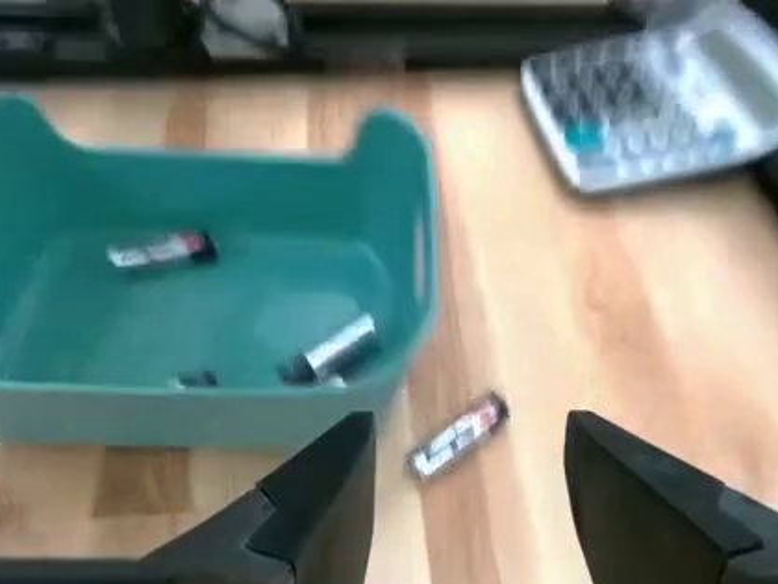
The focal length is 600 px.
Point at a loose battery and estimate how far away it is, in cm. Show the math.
Location: (456, 440)
Edges: (412, 474), (505, 400)
Span in the image = sqrt((505 - 412)^2 + (474 - 400)^2) = 119 px
Real span ≈ 5.1 cm
Distance from the camera = focal length * real span / span in the image = 600 * 5.1 / 119 = 25.7 cm
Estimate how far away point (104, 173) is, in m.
0.284
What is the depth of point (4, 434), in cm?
23.4
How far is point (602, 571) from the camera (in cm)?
8.7
